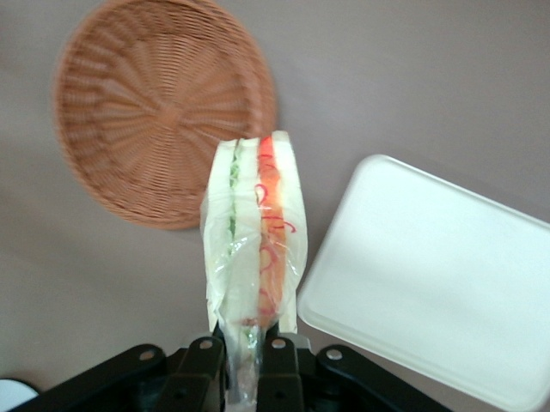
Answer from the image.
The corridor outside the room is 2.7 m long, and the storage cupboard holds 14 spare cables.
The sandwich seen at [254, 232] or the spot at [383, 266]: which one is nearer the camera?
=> the sandwich seen at [254, 232]
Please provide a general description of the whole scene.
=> A black gripper holds a sandwich in clear wrapping, with pale bread and green and orange-red layers visible. A round, brown woven basket and a white rectangular tray with rounded corners lie on a plain grey surface. Part of a white object is also visible at the lower left edge.
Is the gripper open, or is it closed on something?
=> Closed on a wrapped item.
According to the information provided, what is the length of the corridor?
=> 2.7 m
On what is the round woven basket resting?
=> The round woven basket is resting on a plain grey surface.
